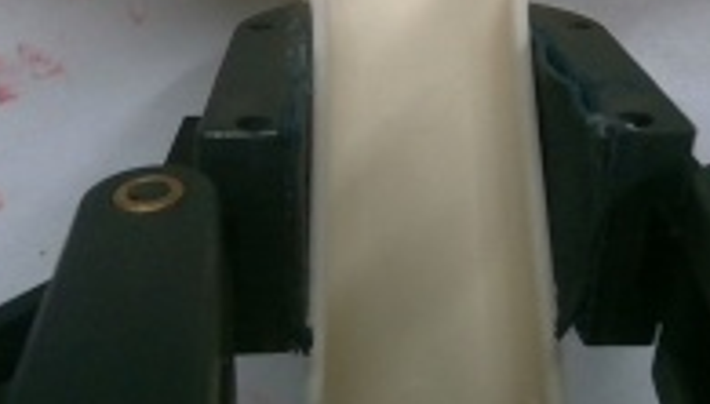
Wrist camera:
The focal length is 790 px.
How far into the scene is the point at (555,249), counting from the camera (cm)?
Its depth is about 8.9 cm.

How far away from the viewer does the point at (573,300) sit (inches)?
Roughly 3.4 in.

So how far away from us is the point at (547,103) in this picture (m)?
It's 0.087 m away.

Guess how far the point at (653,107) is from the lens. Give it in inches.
The camera is 3.0 in from the point at (653,107).

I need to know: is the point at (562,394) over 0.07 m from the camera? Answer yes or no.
Yes.

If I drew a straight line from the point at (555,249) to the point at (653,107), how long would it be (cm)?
Just about 2.0 cm.

